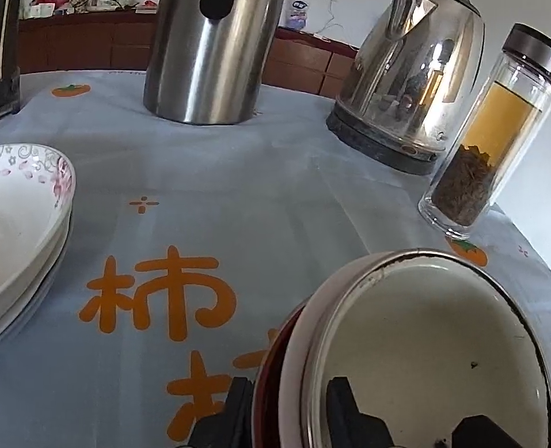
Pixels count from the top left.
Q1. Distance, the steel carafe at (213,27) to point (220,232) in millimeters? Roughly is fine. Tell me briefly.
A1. I'd say 215 mm.

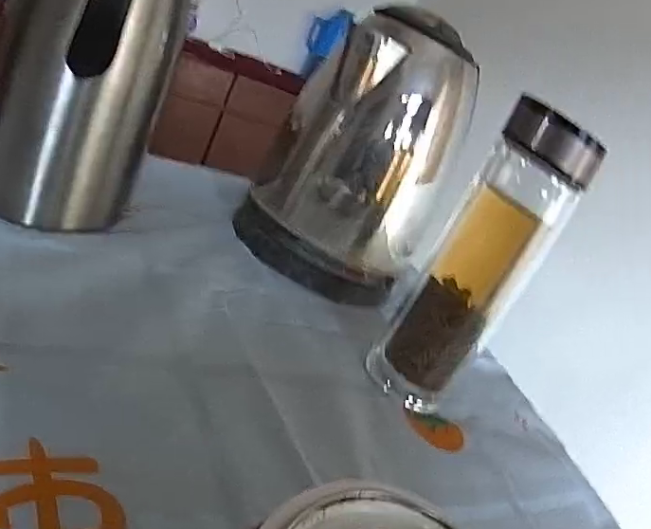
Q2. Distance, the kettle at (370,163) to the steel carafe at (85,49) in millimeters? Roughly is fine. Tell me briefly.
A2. I'd say 243 mm.

